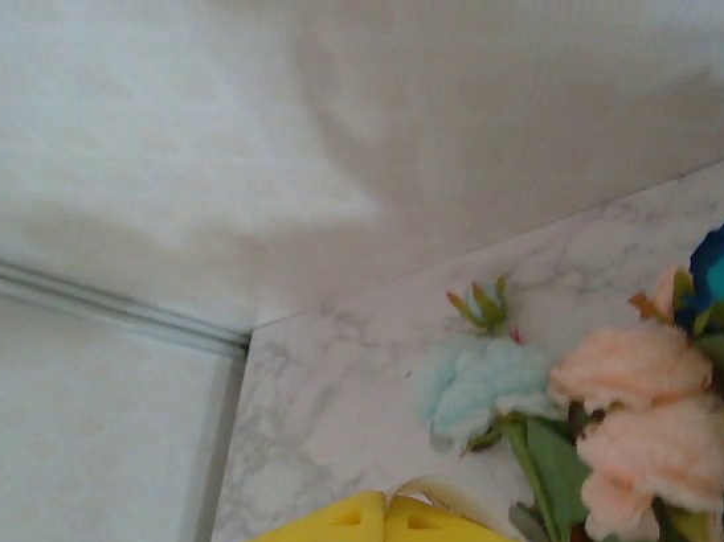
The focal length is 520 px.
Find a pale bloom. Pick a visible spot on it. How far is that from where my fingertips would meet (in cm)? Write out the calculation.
Where the fingertips would meet: at (384, 522), depth: about 9.3 cm
Pale bloom: at (641, 366), depth: about 21.0 cm
Ahead = object depth - fingertip depth = 21.0 - 9.3 = 11.7 cm
Right of the fingertips: about 10.5 cm
Down from the fingertips: about -1.8 cm
Total distance = sqrt(ahead^2 + right^2 + down^2) = sqrt(11.7^2 + 10.5^2 + (-1.8)^2) = 15.8 cm
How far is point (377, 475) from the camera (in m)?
0.413
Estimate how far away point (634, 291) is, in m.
0.286
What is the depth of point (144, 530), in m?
0.647
